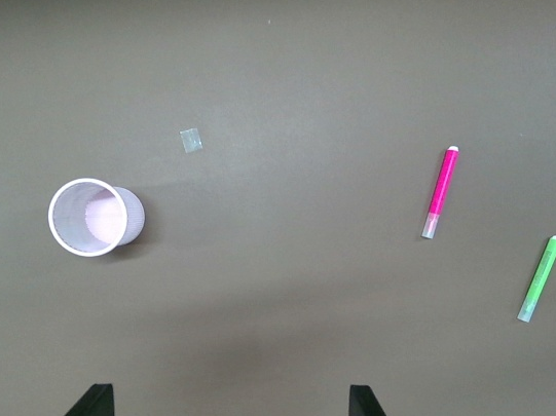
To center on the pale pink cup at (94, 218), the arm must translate left.
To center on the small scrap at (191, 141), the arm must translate left.
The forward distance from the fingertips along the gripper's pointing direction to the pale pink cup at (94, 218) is 367 mm.
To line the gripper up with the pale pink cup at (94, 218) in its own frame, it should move 207 mm left and 64 mm up.
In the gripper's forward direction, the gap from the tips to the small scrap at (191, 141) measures 384 mm.
